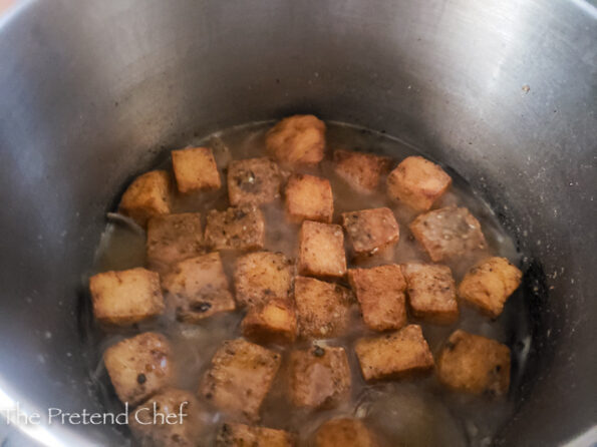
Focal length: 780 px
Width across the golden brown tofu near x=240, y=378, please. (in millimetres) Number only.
23

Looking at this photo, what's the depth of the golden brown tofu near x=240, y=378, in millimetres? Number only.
284

